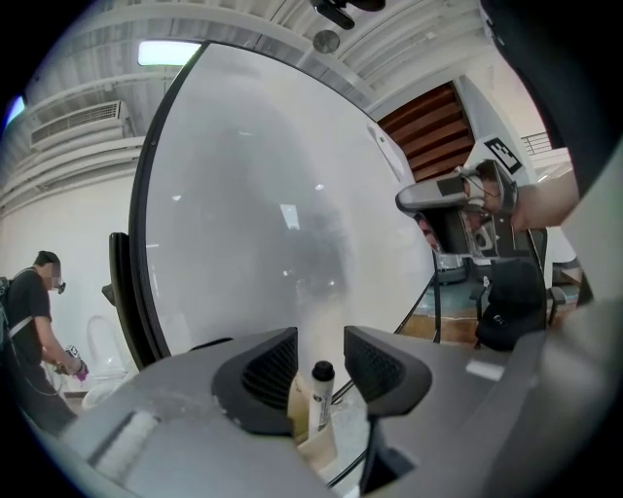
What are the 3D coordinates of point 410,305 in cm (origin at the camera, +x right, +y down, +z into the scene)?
(34.2, 19.8, 45.4)

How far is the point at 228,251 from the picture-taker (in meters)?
0.15

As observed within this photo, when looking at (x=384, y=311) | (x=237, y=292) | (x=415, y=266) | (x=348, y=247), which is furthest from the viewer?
(x=415, y=266)

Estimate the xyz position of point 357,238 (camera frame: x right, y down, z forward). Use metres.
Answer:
(0.094, -0.026, 0.312)

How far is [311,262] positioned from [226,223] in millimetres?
132

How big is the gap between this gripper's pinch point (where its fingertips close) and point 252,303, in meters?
0.10

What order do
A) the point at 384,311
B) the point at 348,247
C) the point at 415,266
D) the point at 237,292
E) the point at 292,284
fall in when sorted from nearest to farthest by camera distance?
the point at 237,292 < the point at 292,284 < the point at 348,247 < the point at 384,311 < the point at 415,266

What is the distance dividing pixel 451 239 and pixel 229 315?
30.6 centimetres

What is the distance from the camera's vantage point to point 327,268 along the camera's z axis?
24.3 centimetres

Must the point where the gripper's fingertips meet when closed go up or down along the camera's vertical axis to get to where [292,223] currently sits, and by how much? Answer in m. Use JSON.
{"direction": "up", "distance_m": 0.095}

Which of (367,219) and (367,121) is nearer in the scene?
(367,219)

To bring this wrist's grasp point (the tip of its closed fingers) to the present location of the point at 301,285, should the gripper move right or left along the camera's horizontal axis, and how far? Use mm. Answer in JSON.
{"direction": "left", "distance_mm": 27}

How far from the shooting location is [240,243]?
16.4cm

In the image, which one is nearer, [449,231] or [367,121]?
[449,231]

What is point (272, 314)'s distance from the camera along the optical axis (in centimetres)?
17.2

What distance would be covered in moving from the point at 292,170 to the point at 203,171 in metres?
0.14

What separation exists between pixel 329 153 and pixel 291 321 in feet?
1.17

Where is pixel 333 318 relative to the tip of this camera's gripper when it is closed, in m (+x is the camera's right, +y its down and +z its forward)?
(0.023, 0.061, 0.123)

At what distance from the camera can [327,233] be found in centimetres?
25.7

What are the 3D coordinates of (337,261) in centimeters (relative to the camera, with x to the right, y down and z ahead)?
(4.0, 1.9, 26.1)

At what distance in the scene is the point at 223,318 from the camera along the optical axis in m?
0.14

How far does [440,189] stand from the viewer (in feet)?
0.44

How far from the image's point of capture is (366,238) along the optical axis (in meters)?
0.33

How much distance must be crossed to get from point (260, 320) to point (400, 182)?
0.82 meters

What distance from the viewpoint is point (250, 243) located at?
6.77 inches

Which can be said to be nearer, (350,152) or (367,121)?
(350,152)

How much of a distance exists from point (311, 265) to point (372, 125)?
823 mm
